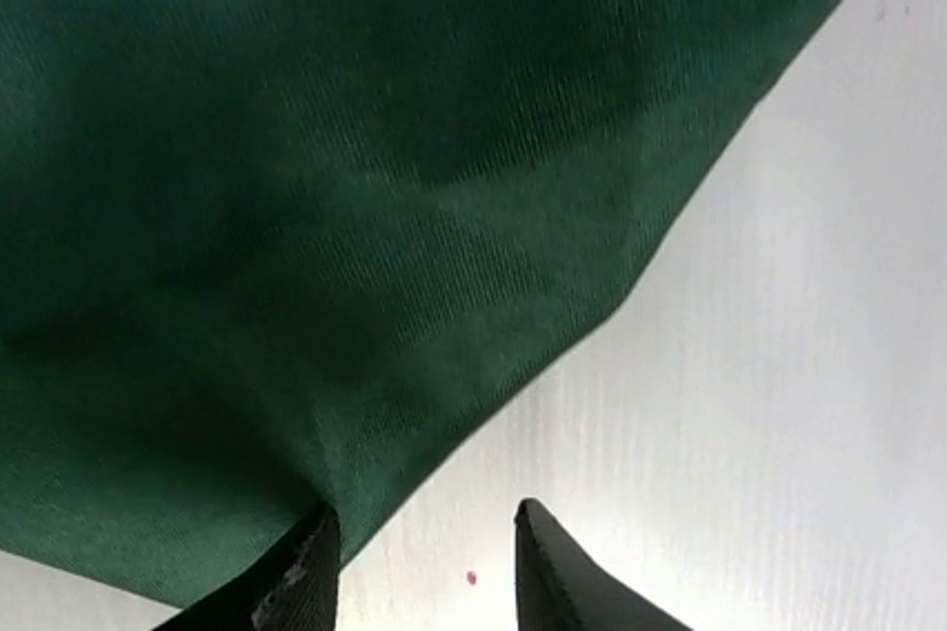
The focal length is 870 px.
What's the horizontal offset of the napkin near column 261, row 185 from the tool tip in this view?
Left 0.9 in
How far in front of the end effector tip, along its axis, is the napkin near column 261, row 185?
1.1 in
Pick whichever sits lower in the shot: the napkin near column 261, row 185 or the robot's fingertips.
The robot's fingertips
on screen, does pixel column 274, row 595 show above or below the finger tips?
Below
